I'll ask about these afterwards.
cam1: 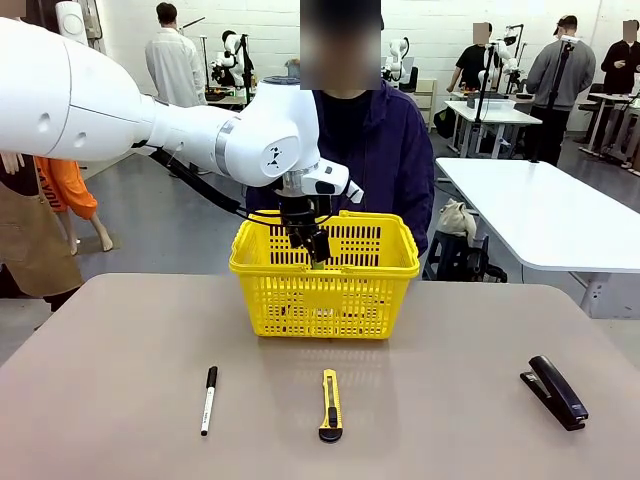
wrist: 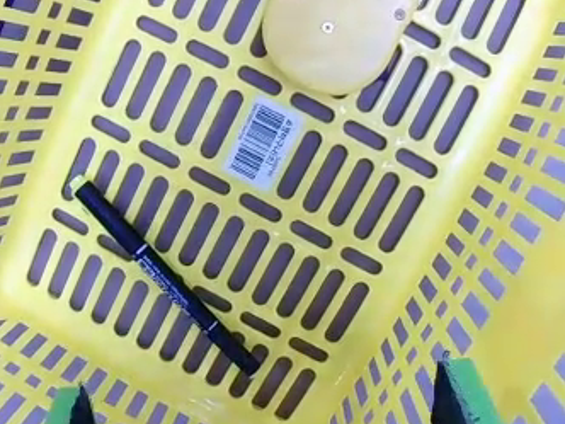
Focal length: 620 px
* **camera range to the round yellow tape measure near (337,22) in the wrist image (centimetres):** 25.3
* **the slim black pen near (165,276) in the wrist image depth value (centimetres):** 29.7
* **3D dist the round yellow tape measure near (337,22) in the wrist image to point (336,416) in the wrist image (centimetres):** 18.8
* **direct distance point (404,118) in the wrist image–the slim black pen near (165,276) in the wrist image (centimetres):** 13.7
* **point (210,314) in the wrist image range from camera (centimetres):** 30.1
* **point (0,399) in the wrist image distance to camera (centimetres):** 25.2
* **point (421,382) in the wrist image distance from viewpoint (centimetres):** 23.6
